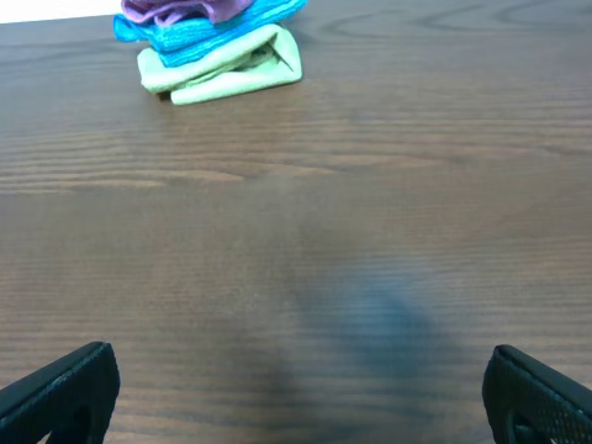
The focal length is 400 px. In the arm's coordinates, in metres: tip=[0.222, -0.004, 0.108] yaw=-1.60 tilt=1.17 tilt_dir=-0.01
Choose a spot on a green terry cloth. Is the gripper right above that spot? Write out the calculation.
Green terry cloth: pixel (253, 63)
Going straight down, the gripper lands: below the picture
Error right in the picture ≈ -0.048 m
Error up in the picture ≈ 0.337 m
Picture right, in the arm's axes = (cos(yaw), sin(yaw)) = (cos(-1.60), sin(-1.60)) = (-0.029, -1.000)
Picture up, in the arm's axes = (-sin(yaw), cos(yaw)) = (1.000, -0.029)
Move = error right · picture right + error up · picture up = -0.048 · (-0.029, -1.000) + 0.337 · (1.000, -0.029) = (0.338, 0.038) m
Goal = tip + move = (0.222, -0.004) + (0.338, 0.038) = (0.560, 0.034) m
Length of the move = √(0.338² + 0.038²) = 0.340 m
Lined up (within 0.02 m)? 0.340 ≥ 0.02, so no
